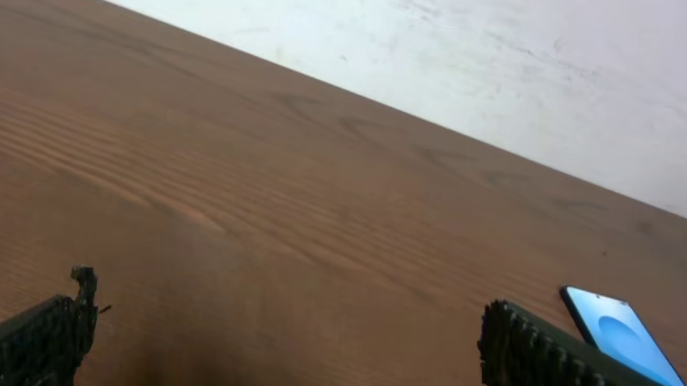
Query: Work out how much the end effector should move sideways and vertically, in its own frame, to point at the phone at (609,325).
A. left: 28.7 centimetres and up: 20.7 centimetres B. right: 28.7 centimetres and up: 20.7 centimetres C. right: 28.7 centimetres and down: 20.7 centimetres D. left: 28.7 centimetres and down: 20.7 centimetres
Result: C.
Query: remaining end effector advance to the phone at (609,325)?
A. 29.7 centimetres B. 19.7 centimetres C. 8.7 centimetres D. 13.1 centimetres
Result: B.
